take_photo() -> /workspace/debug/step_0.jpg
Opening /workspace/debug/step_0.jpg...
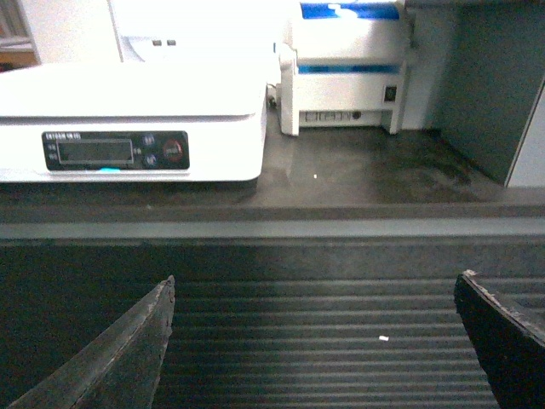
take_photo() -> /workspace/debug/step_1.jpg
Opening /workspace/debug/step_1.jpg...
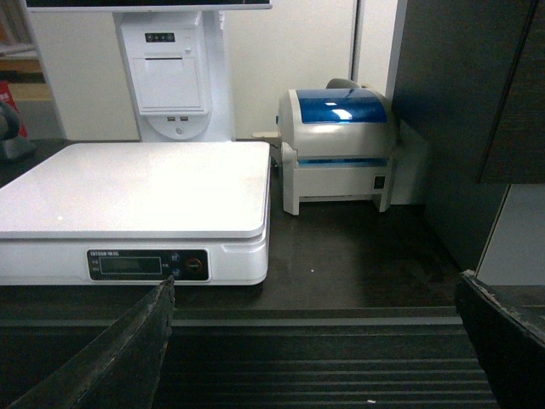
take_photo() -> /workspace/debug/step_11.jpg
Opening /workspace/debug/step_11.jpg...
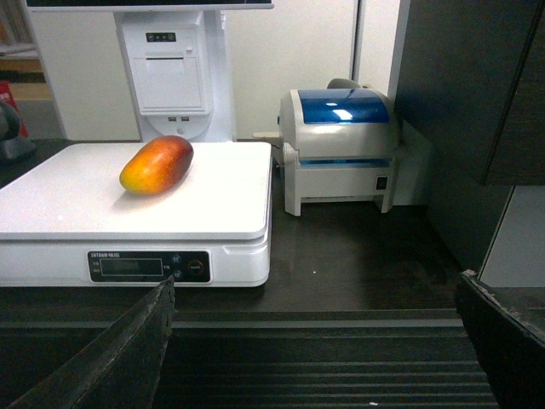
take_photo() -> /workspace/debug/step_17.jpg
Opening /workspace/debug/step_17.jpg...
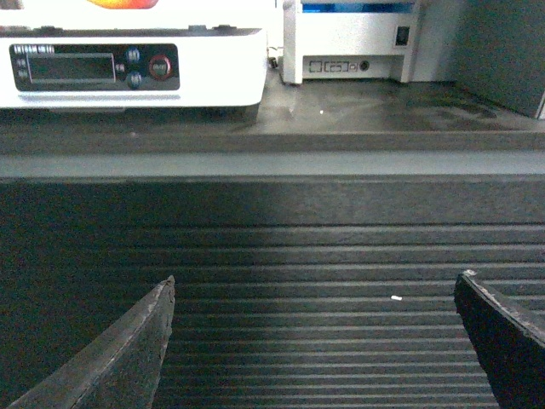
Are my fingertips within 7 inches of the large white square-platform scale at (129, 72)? Nope.
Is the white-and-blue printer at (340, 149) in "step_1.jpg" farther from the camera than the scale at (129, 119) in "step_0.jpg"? Yep.
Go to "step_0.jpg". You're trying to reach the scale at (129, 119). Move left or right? Left.
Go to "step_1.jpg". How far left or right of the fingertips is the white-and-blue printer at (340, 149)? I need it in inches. Right 2.9 inches.
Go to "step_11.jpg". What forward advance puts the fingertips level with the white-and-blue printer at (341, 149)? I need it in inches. 15.8 inches.
